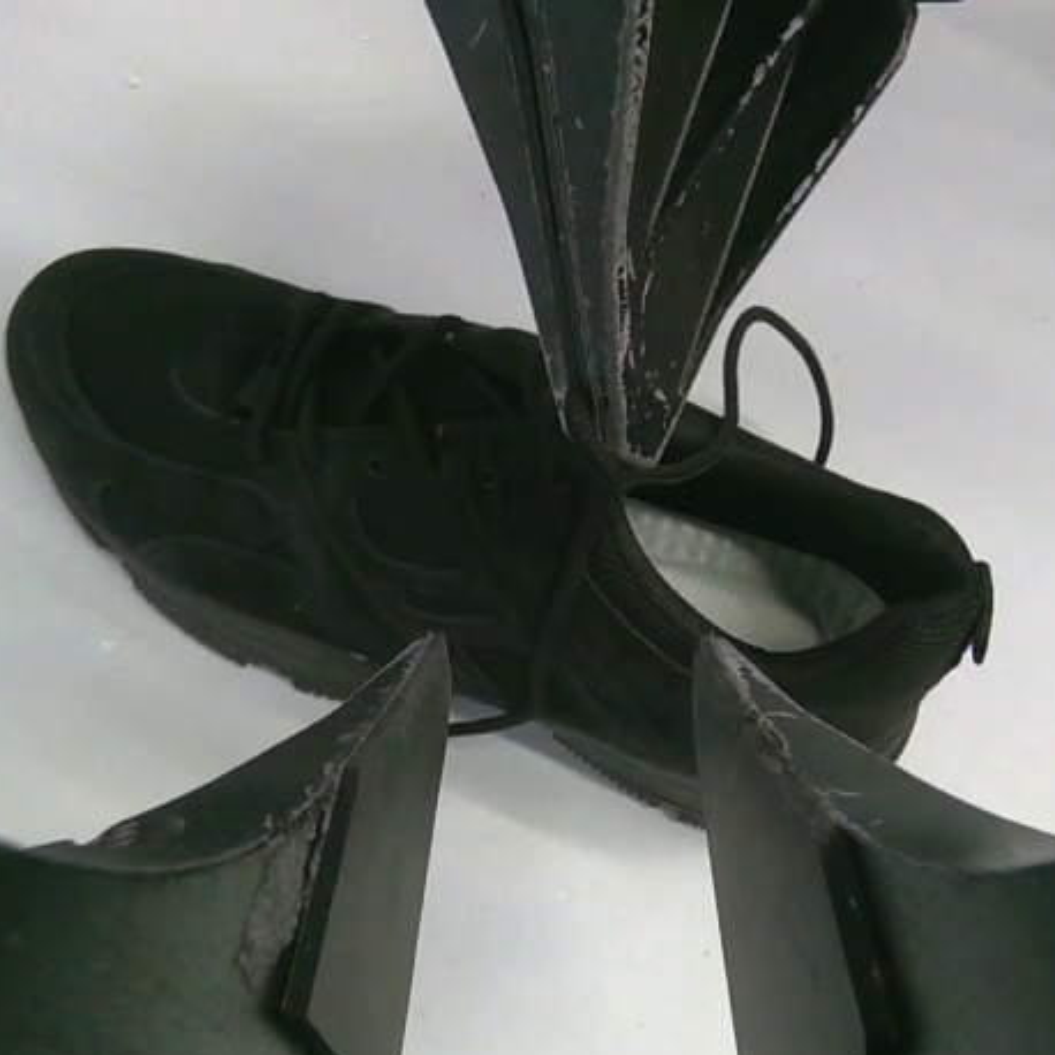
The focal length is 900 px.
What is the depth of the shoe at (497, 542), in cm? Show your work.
Actual span ~ 24.0 cm
Edge pixels: (68, 503), (988, 588)
Span in pixels = sqrt((988 - 68)**2 + (588 - 503)**2) = 924 px
Distance from the camera = focal length * actual span / span in pixels = 900 * 24.0 / 924 = 23.4 cm
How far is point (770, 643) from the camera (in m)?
0.250
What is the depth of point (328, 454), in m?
0.219
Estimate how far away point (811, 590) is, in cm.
25.6
